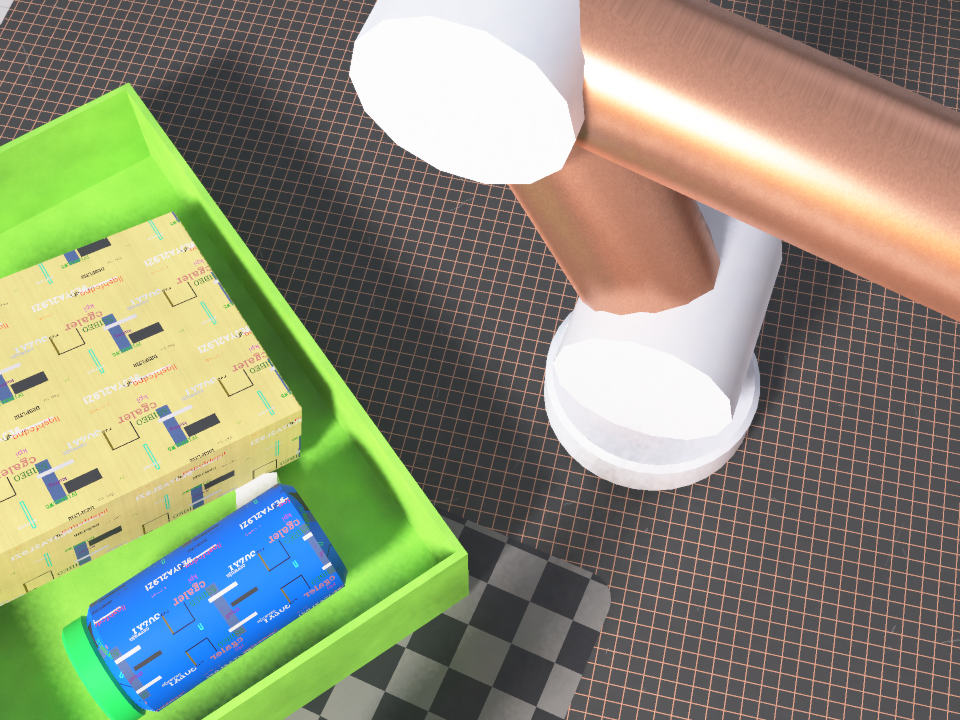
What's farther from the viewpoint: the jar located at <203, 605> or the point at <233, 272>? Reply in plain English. Of the jar located at <203, 605> and the point at <233, 272>, the more distant from the viewpoint is the point at <233, 272>.
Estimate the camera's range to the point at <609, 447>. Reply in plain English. Measured from the camera, the point at <609, 447> is 76.0 cm away.
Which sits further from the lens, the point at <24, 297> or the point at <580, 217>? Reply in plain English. Between the point at <580, 217> and the point at <24, 297>, the one lying at greater depth is the point at <24, 297>.
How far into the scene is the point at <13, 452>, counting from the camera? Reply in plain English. Relative to the camera, the point at <13, 452> sits at a depth of 69.0 cm.
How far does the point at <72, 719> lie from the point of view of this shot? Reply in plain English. The point at <72, 719> sits 71.6 cm from the camera.
